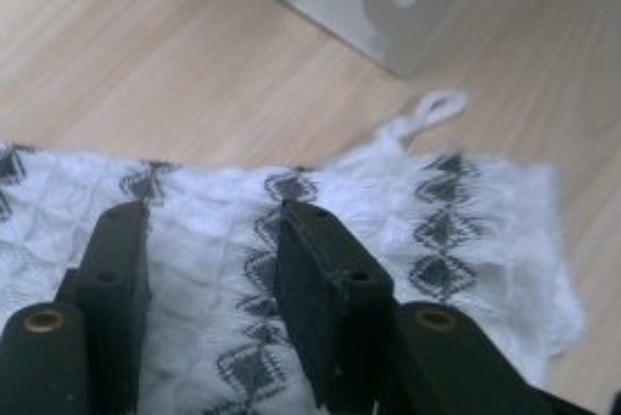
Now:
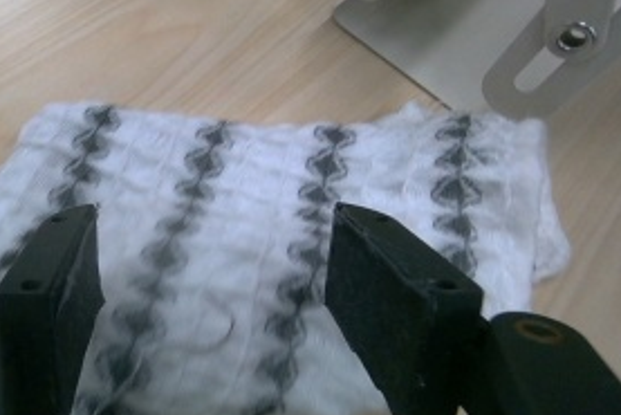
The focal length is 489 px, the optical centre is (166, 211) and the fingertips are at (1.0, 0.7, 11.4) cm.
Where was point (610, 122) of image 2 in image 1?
[510, 39]
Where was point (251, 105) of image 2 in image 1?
[120, 55]
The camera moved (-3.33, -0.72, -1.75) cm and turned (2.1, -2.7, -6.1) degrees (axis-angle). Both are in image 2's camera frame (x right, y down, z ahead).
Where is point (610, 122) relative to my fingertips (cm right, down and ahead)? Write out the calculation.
In image 1: (510, 39)
Lens distortion: small
Corrected for the turn = (510, 39) rotated by (-2.1, 2.7, 6.1) degrees = (558, 93)
Parallax in x = 558 − 610 = -52 px
Pixels from centre = 558 − 166 = 392 px
Depth = (focal length × move right − pixels from centre × move ahead) ÷ parallax = (489 × (-3.33) − 392 × (-1.75)) ÷ (-52) = (-1628.37 − (-686)) ÷ (-52) = -942.37 ÷ (-52) = 18.1 cm
Right of the camera ≈ 16.7 cm
Down from the camera ≈ -3.4 cm
From the fingertips = (right, down, depth) − fingertips = (16.7, -3.4, 18.1) − (1.0, 0.7, 11.4) = (15.7, -4.1, 6.7) cm
Between the fingers? no
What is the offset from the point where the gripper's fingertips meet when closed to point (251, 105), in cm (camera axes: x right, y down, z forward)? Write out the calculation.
In image 1: (120, 55)
Lens distortion: small
Corrected for the turn = (120, 55) rotated by (-2.1, 2.7, 6.1) degrees = (159, 72)
Parallax in x = 159 − 251 = -92 px
Pixels from centre = 159 − 166 = -7 px
Depth = (focal length × move right − pixels from centre × move ahead) ÷ parallax = (489 × (-3.33) − (-7) × (-1.75)) ÷ (-92) = (-1628.37 − 12.25) ÷ (-92) = -1640.62 ÷ (-92) = 17.8 cm
Right of the camera = (x − centre x) × depth ÷ focal length = (251 − 166) × 17.8 ÷ 489 = 3.1 cm
Down from the camera = (y − centre y) × depth ÷ focal length = (105 − 211) × 17.8 ÷ 489 = -3.9 cm
From the fingertips = (right, down, depth) − fingertips = (3.1, -3.9, 17.8) − (1.0, 0.7, 11.4) = (2.1, -4.6, 6.4) cm
Between the fingers? no
